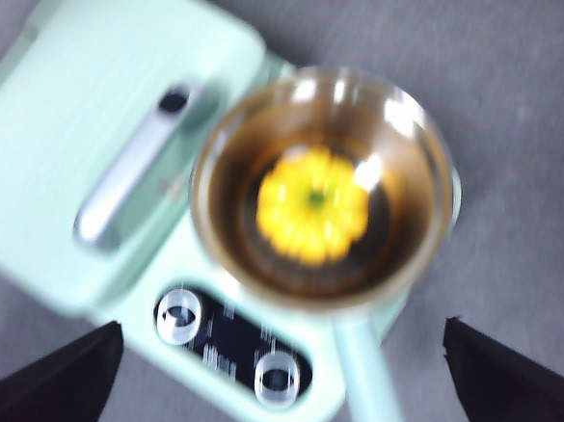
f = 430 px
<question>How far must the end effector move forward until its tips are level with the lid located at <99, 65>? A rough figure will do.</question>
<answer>24 centimetres</answer>
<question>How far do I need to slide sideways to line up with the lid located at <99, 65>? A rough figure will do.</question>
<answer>Left: 13 centimetres</answer>
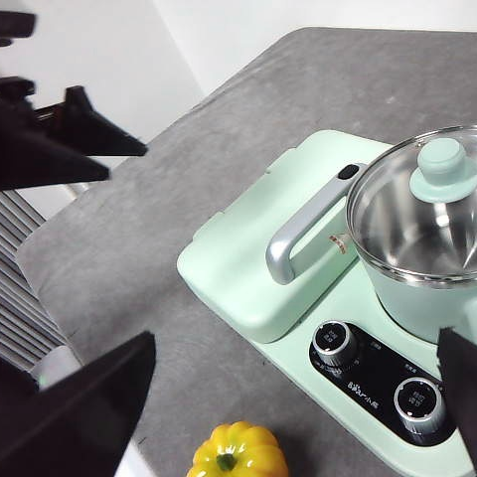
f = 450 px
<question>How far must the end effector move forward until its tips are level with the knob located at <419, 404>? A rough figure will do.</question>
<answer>14 centimetres</answer>
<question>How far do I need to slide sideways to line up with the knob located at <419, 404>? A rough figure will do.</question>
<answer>Right: 8 centimetres</answer>
